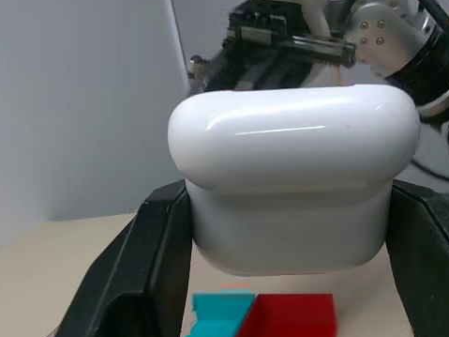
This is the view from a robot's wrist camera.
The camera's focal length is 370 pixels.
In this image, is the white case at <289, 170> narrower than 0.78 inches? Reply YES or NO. NO
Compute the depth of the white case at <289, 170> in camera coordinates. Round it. Roughly 3 inches from the viewpoint.
